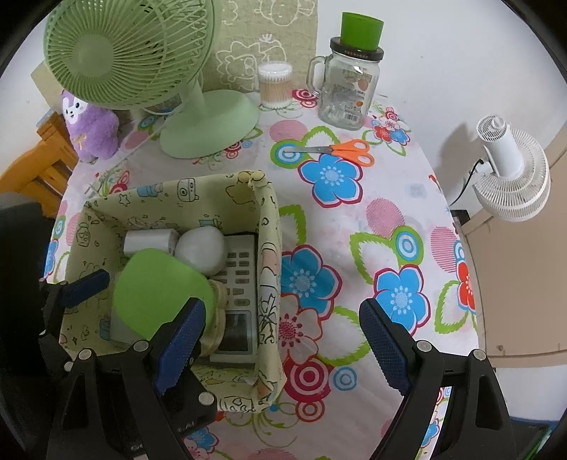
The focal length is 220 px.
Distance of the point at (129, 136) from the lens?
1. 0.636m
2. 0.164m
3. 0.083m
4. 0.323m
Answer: 4
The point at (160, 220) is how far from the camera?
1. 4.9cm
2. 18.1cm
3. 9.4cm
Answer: 2
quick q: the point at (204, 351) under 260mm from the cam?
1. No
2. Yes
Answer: 2
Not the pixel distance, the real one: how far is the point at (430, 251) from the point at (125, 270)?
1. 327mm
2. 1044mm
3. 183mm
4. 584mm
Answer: 1
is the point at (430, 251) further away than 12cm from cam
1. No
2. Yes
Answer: 2
